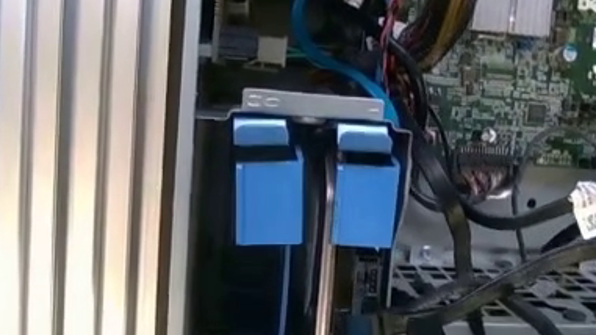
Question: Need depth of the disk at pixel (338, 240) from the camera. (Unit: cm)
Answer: 19.6 centimeters

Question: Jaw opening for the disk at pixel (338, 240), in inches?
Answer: 0.8 inches

